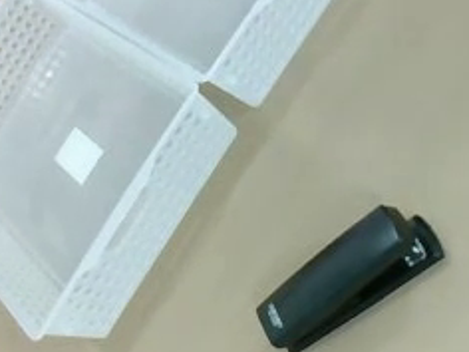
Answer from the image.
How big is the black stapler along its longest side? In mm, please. 119mm
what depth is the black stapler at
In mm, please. 416mm
